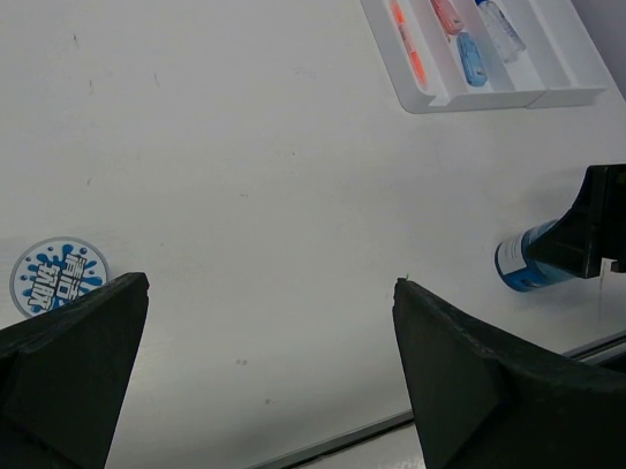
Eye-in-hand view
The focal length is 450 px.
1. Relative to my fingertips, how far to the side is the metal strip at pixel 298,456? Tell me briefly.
Maybe 0.016 m right.
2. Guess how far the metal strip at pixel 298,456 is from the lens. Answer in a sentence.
It's 0.380 m away.
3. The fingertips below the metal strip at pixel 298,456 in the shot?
No.
